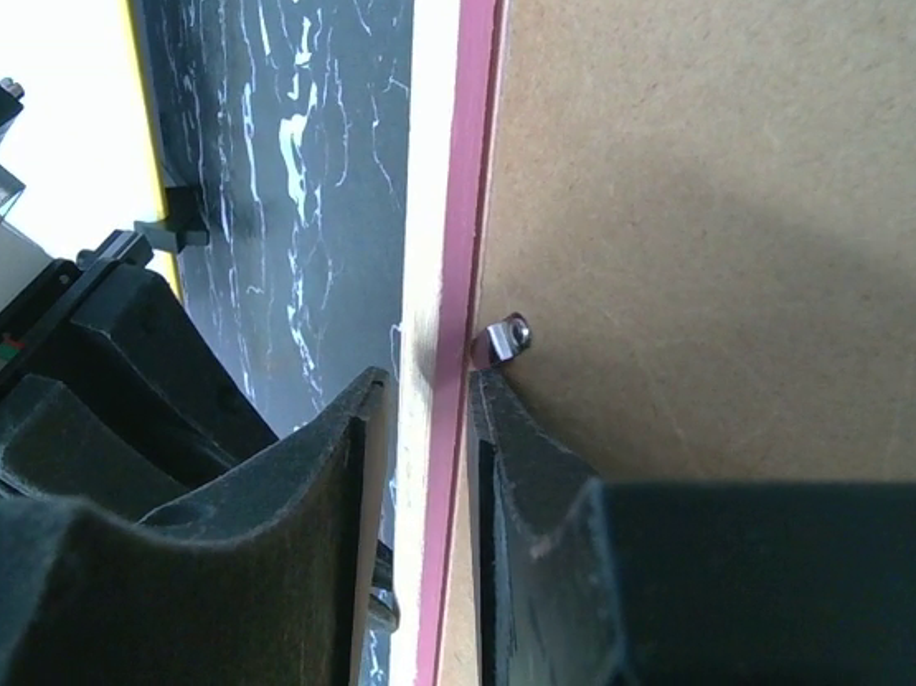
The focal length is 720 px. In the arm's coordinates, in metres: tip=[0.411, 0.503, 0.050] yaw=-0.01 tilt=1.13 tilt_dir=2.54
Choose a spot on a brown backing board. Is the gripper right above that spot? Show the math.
Brown backing board: pixel (822, 258)
Going straight down, the gripper lands at: (458, 373)
Offset right in the image ≈ 0.072 m
Offset up in the image ≈ 0.044 m
Image right, in the arm's axes = (cos(yaw), sin(yaw)) = (cos(-0.01), sin(-0.01)) = (1.000, -0.010)
Image up, in the arm's axes = (-sin(yaw), cos(yaw)) = (0.010, 1.000)
Move = offset right * image right + offset up * image up = 0.072 * (1.000, -0.010) + 0.044 * (0.010, 1.000) = (0.072, 0.043) m
Goal = tip + move = (0.411, 0.503) + (0.072, 0.043) = (0.483, 0.546) m
Length of the move = sqrt(0.072^2 + 0.043^2) = 0.084 m
Lined up (within 0.02 m)? 0.084 >= 0.02, so no
